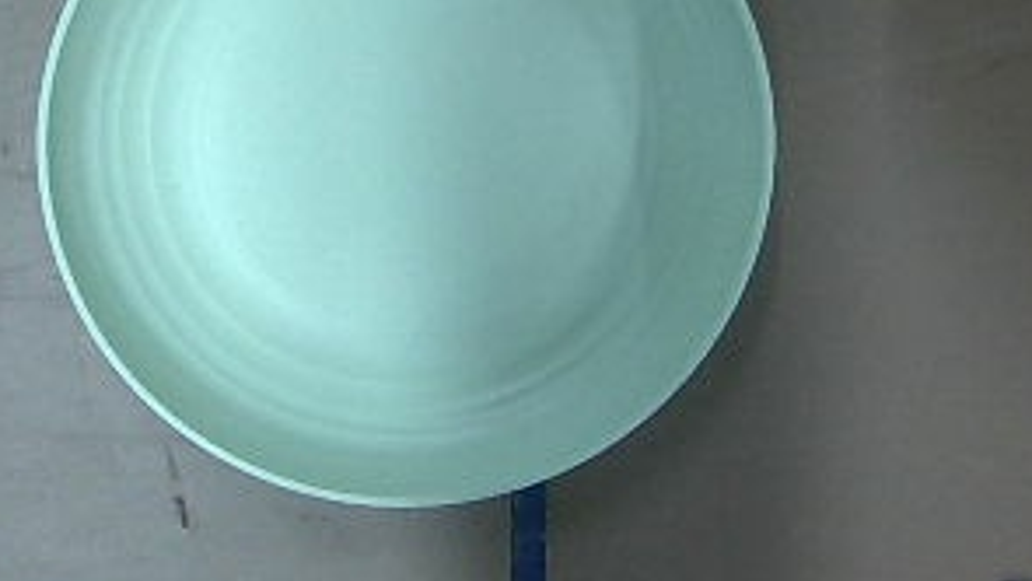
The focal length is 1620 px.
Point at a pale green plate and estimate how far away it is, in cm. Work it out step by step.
Position in the image: (407, 138)
Endpoints: (40, 145), (771, 145)
Apparent size = 771 - 40 = 731 px
Physical size ≈ 19.8 cm
Distance from the camera = focal length * physical size / apparent size = 1620 * 19.8 / 731 = 43.9 cm
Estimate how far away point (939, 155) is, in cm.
46.6
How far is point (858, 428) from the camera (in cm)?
47.7
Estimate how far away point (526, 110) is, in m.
0.459
